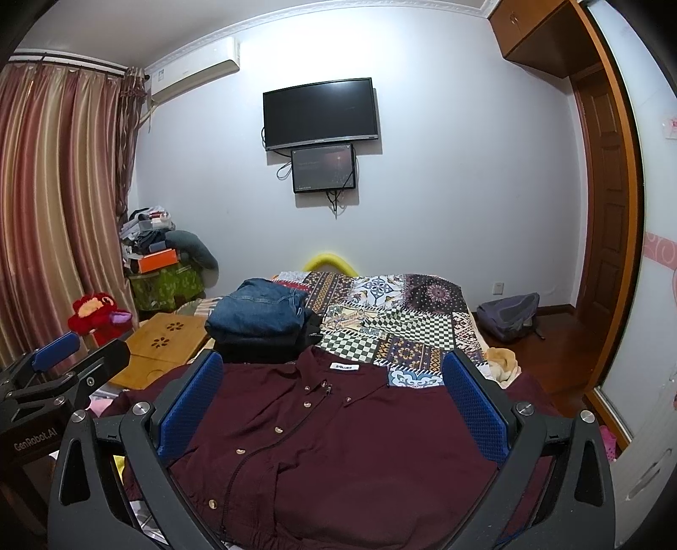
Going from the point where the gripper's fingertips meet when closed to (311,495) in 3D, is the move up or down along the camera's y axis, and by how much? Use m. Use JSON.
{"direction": "down", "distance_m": 0.190}

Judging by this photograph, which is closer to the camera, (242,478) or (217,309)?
(242,478)

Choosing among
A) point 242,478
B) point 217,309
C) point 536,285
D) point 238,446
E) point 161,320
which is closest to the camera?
point 242,478

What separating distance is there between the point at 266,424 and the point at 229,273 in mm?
1674

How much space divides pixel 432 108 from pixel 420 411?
1.68 metres

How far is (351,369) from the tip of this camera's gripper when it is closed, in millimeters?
436

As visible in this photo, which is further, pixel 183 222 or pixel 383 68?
pixel 183 222

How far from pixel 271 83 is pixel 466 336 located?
6.073 feet

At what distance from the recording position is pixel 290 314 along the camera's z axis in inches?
22.90

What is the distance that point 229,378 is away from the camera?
0.49m

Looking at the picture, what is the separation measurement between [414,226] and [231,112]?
150.4 centimetres

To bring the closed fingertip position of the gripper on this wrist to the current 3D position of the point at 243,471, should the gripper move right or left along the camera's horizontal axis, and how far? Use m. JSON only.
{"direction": "left", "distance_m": 0.101}

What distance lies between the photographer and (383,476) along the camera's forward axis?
240mm

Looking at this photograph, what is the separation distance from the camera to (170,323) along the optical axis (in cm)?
95.9

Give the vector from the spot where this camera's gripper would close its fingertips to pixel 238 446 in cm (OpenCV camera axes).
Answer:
(-12.7, 18.9, 15.7)

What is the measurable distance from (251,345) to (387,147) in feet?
4.63

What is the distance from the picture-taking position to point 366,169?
1511mm

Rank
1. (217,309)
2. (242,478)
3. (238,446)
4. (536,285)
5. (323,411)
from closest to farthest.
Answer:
(242,478)
(238,446)
(323,411)
(217,309)
(536,285)

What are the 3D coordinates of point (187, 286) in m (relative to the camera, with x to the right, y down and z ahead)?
(-1.036, 0.046, 1.686)

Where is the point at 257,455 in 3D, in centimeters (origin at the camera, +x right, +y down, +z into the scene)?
(-9.1, 21.7, 26.1)

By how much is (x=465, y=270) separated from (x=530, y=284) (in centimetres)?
60.1

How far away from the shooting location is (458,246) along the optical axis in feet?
5.18

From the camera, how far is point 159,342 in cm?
81.5

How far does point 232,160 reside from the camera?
160.2 cm

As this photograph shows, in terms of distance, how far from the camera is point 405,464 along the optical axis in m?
0.26

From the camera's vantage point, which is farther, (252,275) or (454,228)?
(252,275)

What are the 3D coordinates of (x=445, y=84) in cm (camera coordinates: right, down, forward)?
(74.3, -127.5, 123.2)
